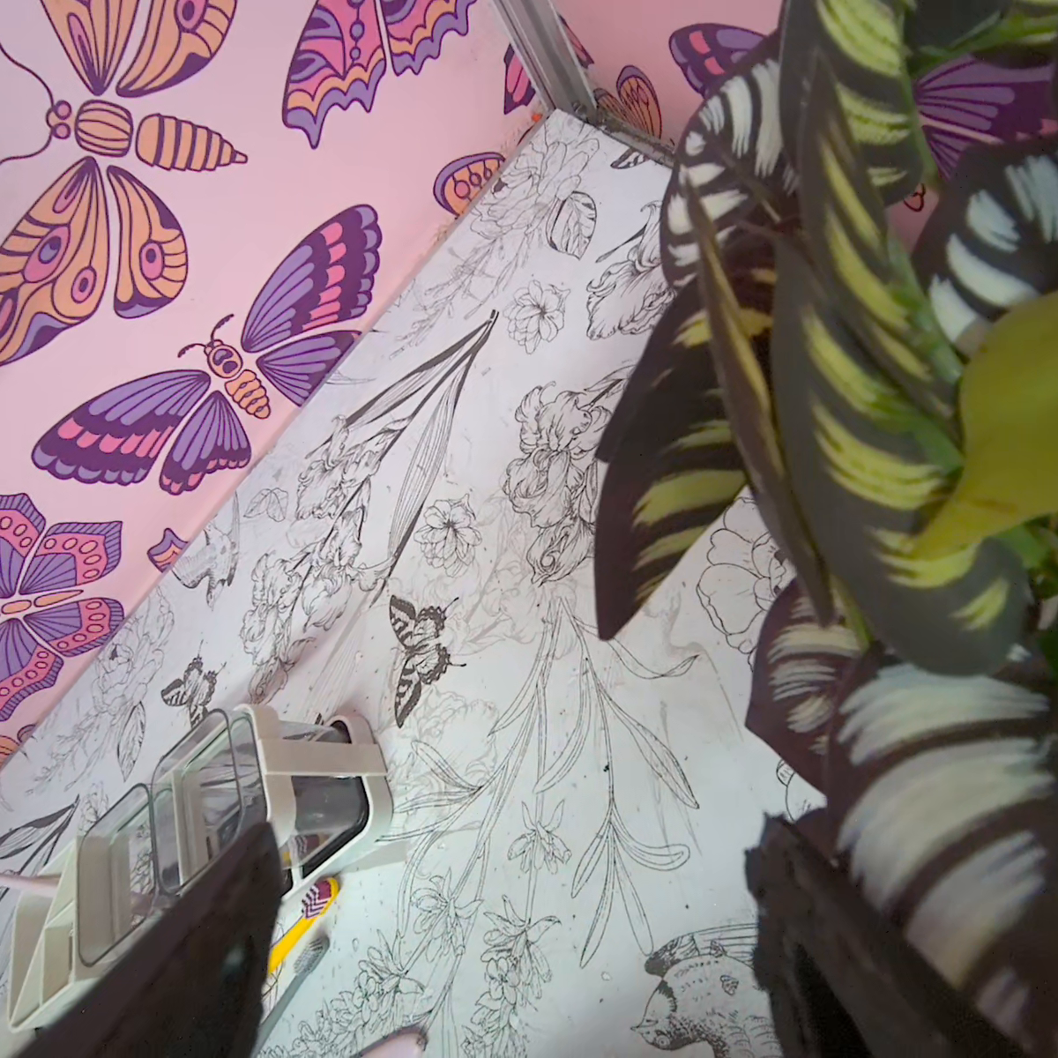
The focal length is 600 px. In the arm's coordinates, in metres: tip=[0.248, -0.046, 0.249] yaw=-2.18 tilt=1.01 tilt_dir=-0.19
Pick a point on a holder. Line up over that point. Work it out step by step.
Holder: at (324, 761)
Where the gripper would land: (796, 822)
Gap right in the picture ≈ -0.261 m
Gap up in the picture ≈ 0.029 m
Picture right, in the arm's axes = (cos(yaw), sin(yaw)) = (cos(-2.18), sin(-2.18)) = (-0.572, -0.820)
Picture up, in the arm's axes = (-sin(yaw), cos(yaw)) = (0.820, -0.572)
Move = gap right · picture right + gap up · picture up = -0.261 · (-0.572, -0.820) + 0.029 · (0.820, -0.572) = (0.173, 0.197) m
Goal = tip + move = (0.248, -0.046) + (0.173, 0.197) = (0.421, 0.151) m
Distance to move = √(0.173² + 0.197²) = 0.262 m
Lined up to begin with (within 0.02 m)? 0.262 ≥ 0.02, so no
